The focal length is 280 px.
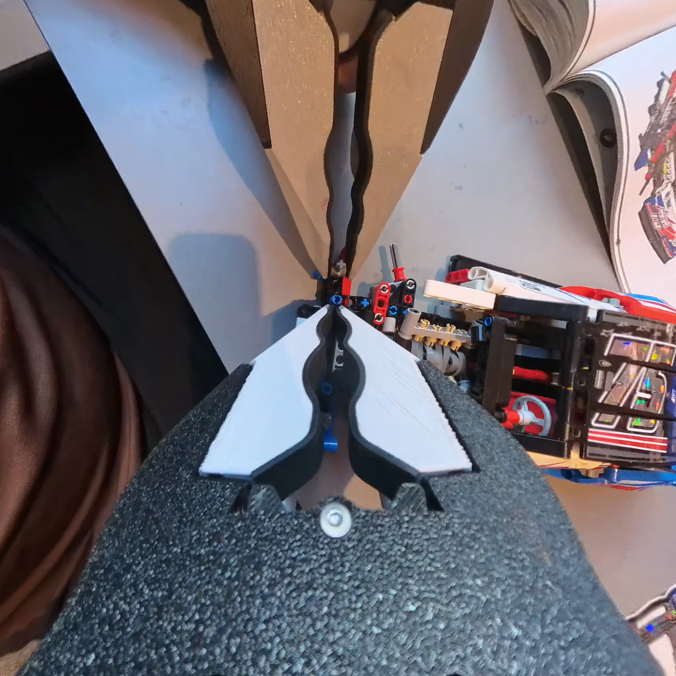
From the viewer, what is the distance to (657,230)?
9.04 inches

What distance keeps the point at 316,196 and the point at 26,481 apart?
0.210m

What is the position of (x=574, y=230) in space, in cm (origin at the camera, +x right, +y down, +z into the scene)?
(18.2, -8.3, 21.9)

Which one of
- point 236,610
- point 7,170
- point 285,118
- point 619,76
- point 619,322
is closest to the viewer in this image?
point 236,610

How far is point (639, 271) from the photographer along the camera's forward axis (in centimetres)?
23.1

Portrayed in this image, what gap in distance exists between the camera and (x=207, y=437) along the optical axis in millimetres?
71

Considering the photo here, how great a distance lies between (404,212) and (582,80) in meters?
0.149

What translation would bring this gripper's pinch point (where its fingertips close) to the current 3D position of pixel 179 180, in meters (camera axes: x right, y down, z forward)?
(-0.088, -0.074, 0.005)

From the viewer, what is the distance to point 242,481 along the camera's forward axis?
62mm

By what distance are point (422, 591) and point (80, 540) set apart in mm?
279

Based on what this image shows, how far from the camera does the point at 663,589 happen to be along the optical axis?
24.4 centimetres

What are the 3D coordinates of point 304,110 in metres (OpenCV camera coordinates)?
(-0.012, -0.082, 0.102)

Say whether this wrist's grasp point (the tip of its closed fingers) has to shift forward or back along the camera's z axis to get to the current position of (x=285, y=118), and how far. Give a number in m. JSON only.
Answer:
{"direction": "back", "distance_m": 0.051}

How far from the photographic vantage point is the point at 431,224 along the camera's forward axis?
0.632 ft

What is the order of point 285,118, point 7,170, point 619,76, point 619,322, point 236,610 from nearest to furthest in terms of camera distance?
point 236,610, point 285,118, point 619,322, point 619,76, point 7,170

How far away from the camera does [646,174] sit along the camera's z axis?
0.675ft

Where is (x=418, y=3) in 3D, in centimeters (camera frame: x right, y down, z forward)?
(2.5, -10.6, 9.0)

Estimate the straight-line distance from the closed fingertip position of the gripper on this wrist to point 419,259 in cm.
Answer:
7.8

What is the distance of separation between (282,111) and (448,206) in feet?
0.442

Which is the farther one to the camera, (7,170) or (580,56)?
(7,170)

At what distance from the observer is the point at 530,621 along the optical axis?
0.133ft

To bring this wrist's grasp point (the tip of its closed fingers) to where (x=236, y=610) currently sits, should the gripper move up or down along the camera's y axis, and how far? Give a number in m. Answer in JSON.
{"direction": "down", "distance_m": 0.054}

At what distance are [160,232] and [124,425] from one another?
0.518ft

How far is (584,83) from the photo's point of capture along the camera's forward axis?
0.202 metres

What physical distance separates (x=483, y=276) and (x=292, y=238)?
113mm

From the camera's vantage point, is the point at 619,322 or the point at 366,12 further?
the point at 619,322

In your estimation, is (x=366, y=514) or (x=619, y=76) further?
(x=619, y=76)
